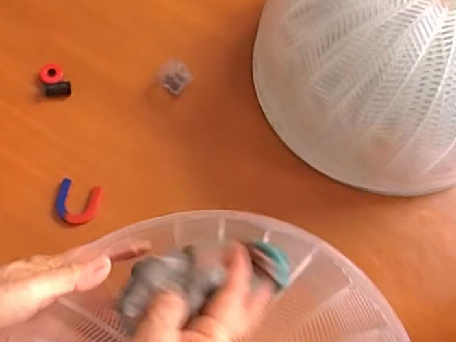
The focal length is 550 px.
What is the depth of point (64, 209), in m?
0.48
